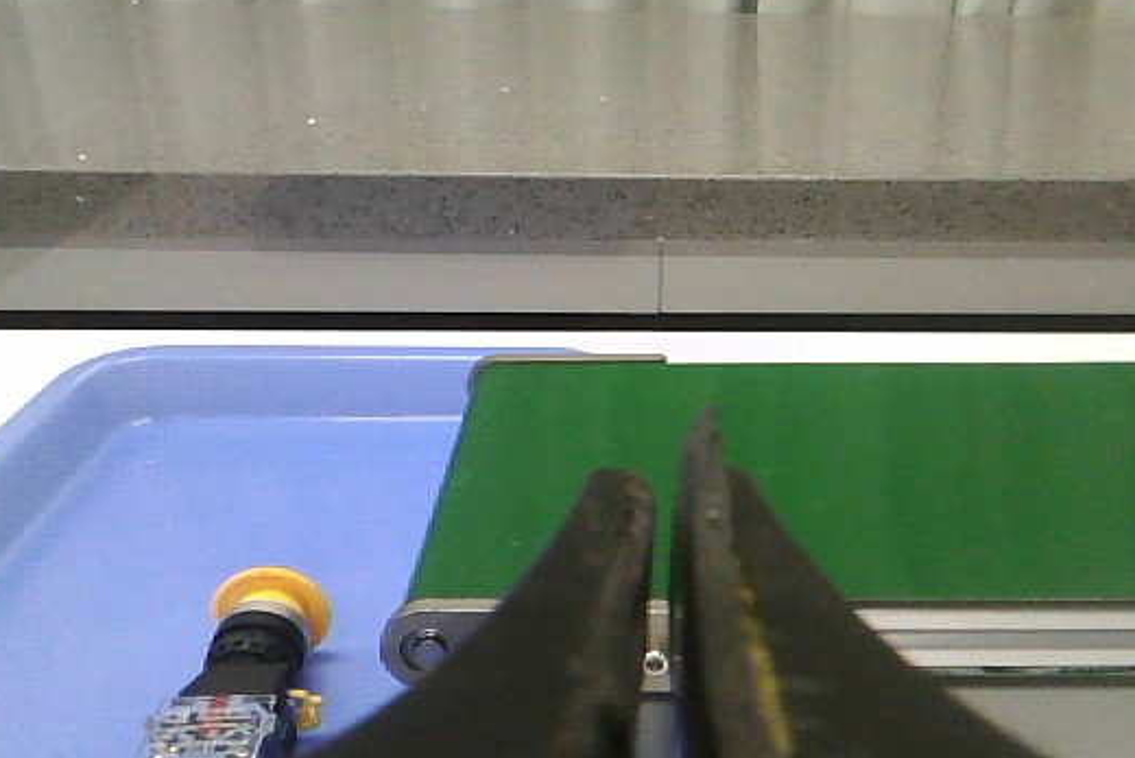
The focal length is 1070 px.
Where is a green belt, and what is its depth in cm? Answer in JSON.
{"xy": [933, 472], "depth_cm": 36.5}
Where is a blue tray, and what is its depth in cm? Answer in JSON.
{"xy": [125, 514], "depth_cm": 45.4}
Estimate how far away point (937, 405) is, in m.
0.407
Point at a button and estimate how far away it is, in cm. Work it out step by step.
Pixel: (241, 691)
Opposite edges: (188, 683), (298, 741)
Size in the image = √((298 − 188)² + (741 − 683)²) = 124 px
Real size ≈ 3.8 cm
Depth = focal length × real size / size in the image = 1070 × 3.8 / 124 = 32.8 cm
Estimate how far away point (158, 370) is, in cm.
52.4
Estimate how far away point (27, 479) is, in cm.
44.8
